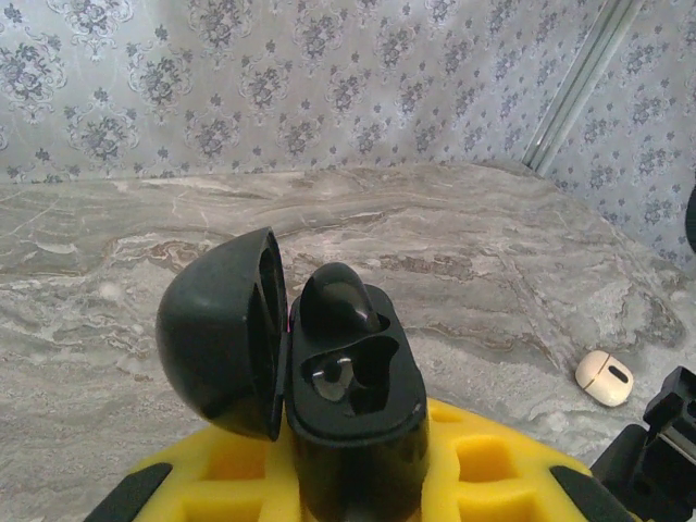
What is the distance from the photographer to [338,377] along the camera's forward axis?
70mm

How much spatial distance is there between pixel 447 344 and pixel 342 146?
0.35 m

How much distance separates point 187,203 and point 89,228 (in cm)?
9.9

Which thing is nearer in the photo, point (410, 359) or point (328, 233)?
point (410, 359)

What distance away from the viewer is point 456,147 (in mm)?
758

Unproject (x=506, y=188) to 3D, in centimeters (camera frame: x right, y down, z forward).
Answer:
(25.7, -12.3, 71.6)

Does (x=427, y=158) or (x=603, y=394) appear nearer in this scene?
(x=603, y=394)

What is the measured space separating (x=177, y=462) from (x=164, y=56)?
0.47 metres

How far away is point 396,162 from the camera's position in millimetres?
704

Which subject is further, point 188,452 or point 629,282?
point 629,282

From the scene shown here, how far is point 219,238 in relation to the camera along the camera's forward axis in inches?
16.84

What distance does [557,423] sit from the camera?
35.2cm

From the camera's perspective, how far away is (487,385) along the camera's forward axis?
0.37 meters

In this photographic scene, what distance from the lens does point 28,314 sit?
1.002ft

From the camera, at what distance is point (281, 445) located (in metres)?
0.07

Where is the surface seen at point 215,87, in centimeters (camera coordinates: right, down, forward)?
(-15.5, -19.7, 48.0)

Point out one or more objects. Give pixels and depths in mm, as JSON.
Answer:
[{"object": "charging case", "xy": [353, 402], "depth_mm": 67}]

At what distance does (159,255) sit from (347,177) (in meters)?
0.29
